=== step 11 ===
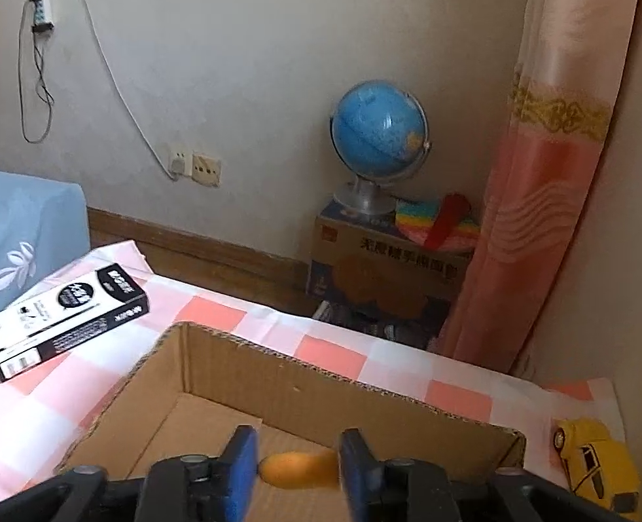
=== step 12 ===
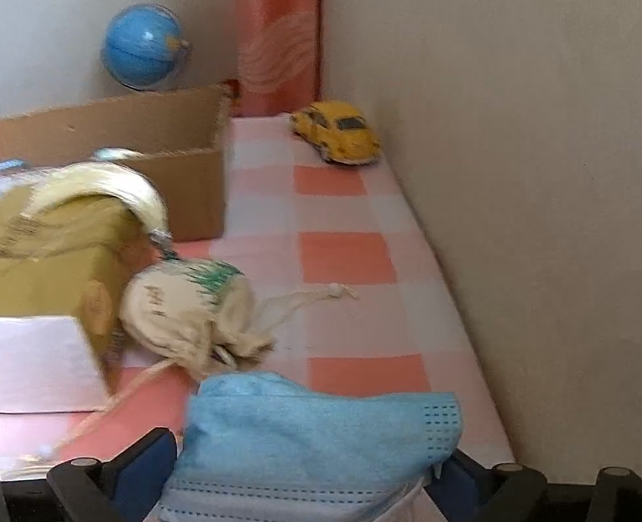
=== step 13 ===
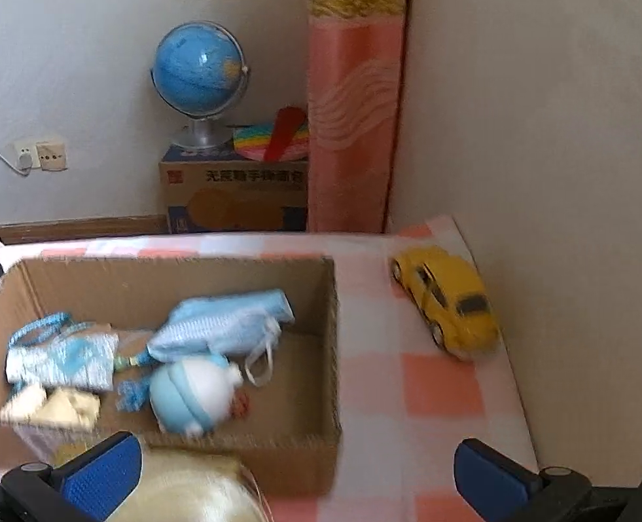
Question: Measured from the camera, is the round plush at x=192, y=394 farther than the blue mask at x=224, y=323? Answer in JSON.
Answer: {"estimate": false}

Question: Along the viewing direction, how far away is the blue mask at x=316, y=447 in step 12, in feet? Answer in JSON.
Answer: {"estimate_ft": 0.4}

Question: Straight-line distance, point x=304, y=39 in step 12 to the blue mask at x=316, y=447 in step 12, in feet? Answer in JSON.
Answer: {"estimate_ft": 2.8}

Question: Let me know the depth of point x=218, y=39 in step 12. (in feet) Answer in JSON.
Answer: {"estimate_ft": 3.9}

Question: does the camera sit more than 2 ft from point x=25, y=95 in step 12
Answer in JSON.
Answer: {"estimate": true}

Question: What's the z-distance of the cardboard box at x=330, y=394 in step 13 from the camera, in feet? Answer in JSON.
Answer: {"estimate_ft": 0.8}

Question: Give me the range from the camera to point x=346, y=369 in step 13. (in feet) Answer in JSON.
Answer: {"estimate_ft": 1.1}

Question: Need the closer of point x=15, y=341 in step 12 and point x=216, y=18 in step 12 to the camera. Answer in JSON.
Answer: {"estimate": "point x=15, y=341 in step 12"}

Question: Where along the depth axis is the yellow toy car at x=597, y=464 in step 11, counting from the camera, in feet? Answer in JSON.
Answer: {"estimate_ft": 0.9}

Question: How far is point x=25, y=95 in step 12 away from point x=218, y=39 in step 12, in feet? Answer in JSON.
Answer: {"estimate_ft": 1.9}

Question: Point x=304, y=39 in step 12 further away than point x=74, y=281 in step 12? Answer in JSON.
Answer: {"estimate": true}

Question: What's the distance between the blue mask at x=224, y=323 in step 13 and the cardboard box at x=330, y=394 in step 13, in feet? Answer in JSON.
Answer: {"estimate_ft": 0.3}

